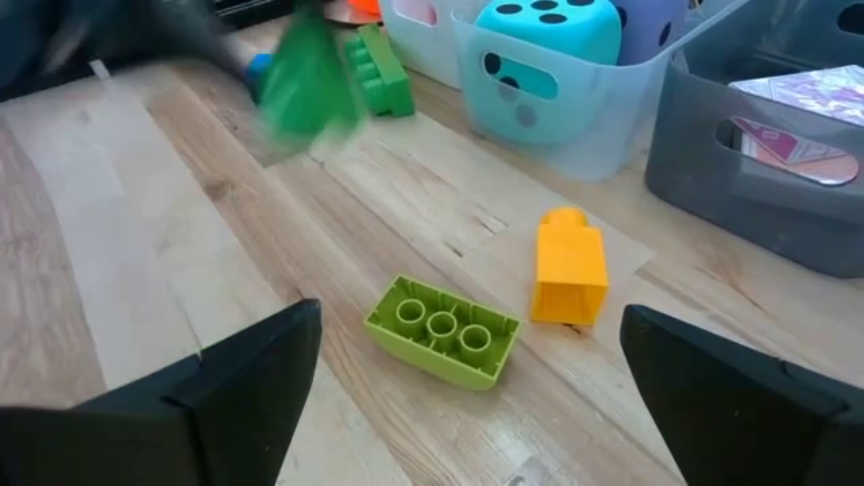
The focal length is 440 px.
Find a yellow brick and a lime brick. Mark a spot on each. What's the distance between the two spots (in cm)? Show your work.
Yellow brick: pixel (569, 267), depth ≈ 20.2 cm
Lime brick: pixel (443, 328), depth ≈ 20.1 cm
Gap across the image ≈ 6.4 cm
Depth gap = 20.2 - 20.1 = 0.1 cm
Total distance = sqrt(gap across the image^2 + depth gap^2) = sqrt(6.4^2 + 0.1^2) = 6.4 cm
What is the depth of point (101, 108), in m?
0.406
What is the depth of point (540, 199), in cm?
28.3
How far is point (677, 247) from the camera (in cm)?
24.7
